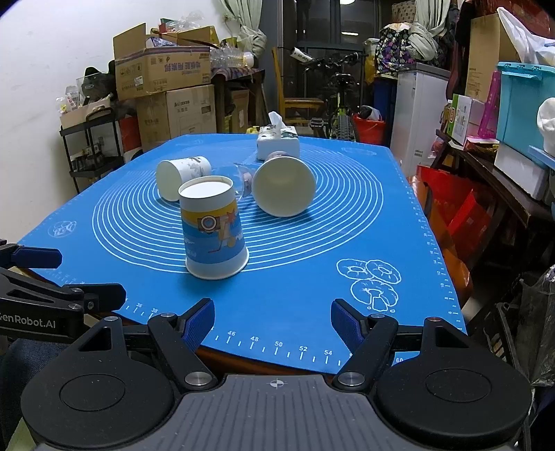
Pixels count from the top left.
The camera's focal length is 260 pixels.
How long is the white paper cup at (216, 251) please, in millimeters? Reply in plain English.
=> In the real world, the longest dimension of the white paper cup at (216, 251) is about 102 millimeters.
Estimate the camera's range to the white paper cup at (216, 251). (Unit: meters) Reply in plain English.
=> From the lens, the white paper cup at (216, 251) is about 0.238 meters away.
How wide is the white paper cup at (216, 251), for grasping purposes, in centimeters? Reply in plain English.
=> To grasp the white paper cup at (216, 251), the gripper must open about 5.5 centimeters.
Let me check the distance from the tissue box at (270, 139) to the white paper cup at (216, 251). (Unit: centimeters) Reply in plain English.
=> The real-world distance between the tissue box at (270, 139) and the white paper cup at (216, 251) is approximately 35.9 centimeters.
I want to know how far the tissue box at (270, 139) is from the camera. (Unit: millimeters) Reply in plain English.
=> The distance between the lens and the tissue box at (270, 139) is 515 millimeters.
